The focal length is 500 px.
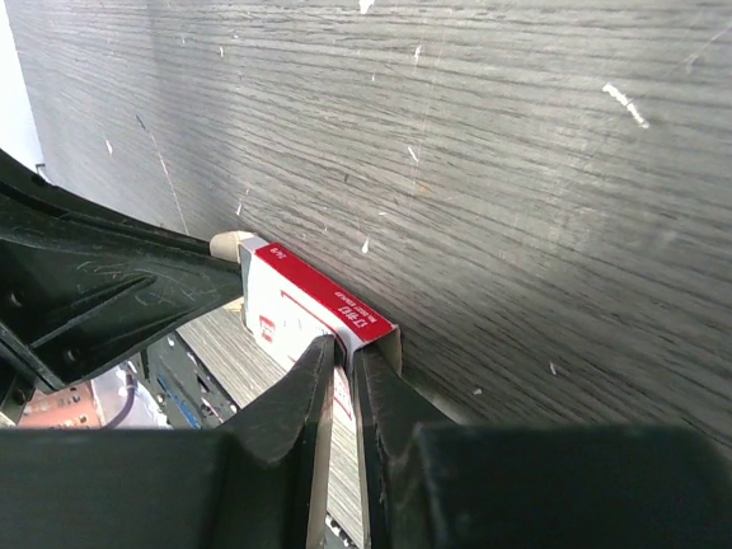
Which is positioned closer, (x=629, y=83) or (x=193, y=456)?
(x=193, y=456)

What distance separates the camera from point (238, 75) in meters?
0.173

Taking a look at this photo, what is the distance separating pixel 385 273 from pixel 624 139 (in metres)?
0.070

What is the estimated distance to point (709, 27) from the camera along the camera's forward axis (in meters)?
0.070

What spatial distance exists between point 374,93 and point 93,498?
0.366ft

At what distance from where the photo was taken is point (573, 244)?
93 millimetres

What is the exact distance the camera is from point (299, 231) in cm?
16.7

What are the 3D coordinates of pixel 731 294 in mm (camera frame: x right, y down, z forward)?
(54, 3, 75)

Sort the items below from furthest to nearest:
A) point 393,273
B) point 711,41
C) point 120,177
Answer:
point 120,177 > point 393,273 > point 711,41

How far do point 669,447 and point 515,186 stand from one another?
7.2 centimetres

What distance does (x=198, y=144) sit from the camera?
21.4 centimetres

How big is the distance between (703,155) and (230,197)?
16.7 cm

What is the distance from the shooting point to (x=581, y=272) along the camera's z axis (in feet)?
0.305

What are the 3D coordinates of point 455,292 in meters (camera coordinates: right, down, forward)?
(0.021, 0.004, 0.119)

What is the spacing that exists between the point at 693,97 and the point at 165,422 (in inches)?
16.26

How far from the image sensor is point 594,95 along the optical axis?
84 millimetres

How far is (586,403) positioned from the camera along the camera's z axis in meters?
0.099

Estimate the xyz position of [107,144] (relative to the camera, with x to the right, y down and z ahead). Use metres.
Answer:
(-0.176, -0.088, 0.334)

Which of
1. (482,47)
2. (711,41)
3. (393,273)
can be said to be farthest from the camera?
(393,273)

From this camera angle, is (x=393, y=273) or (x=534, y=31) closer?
(x=534, y=31)

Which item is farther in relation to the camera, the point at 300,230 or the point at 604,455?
the point at 300,230

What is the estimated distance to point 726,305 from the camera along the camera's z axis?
0.250ft

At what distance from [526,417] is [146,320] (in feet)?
0.487
